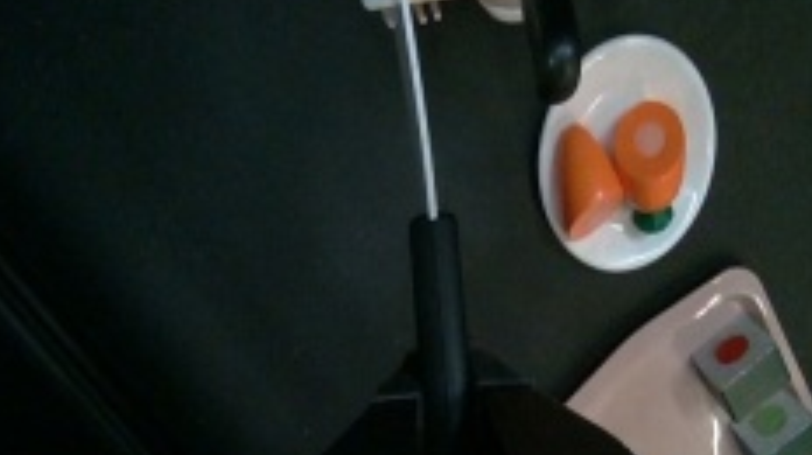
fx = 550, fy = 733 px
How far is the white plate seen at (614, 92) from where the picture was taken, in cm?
Estimated at 29.1cm.
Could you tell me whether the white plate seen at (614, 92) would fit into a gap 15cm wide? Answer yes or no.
Yes.
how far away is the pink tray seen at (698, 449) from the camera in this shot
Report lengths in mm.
I'd say 353mm.
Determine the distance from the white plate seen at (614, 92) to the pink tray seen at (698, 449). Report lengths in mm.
Somewhere around 184mm.
